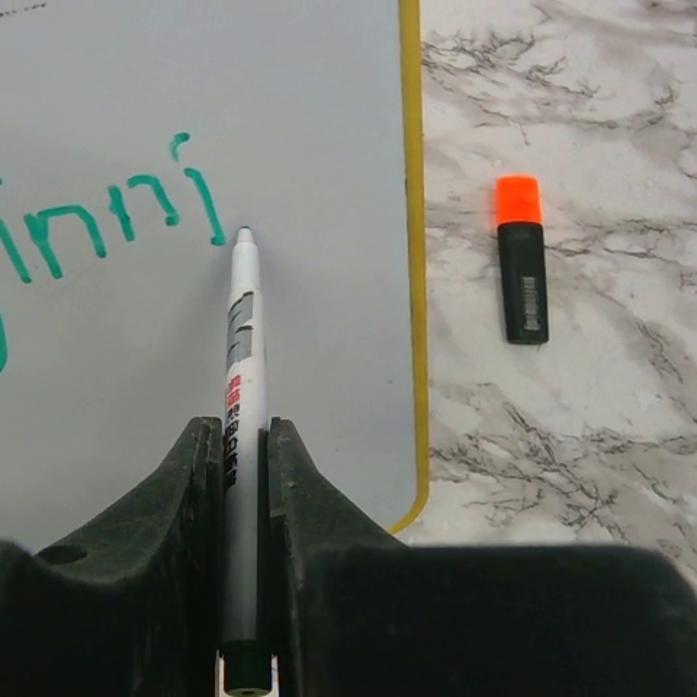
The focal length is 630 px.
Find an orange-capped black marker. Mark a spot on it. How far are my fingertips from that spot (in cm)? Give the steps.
Where the fingertips would meet: pixel (251, 433), depth ≈ 14.9 cm
Orange-capped black marker: pixel (522, 262), depth ≈ 37.4 cm
Ahead = object depth - fingertip depth = 37.4 - 14.9 = 22.5 cm
Right of the fingertips ≈ 15.3 cm
Down from the fingertips ≈ -7.3 cm
Straight-line distance = √(ahead² + right² + down²) = √(22.5² + 15.3² + (-7.3)²) = 28.2 cm
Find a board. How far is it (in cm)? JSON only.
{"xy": [15, 436], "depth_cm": 21.8}
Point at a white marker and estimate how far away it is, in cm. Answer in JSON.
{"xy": [240, 334], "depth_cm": 16.2}
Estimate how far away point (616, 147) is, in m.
0.419
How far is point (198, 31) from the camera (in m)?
0.165
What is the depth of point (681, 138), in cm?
42.4
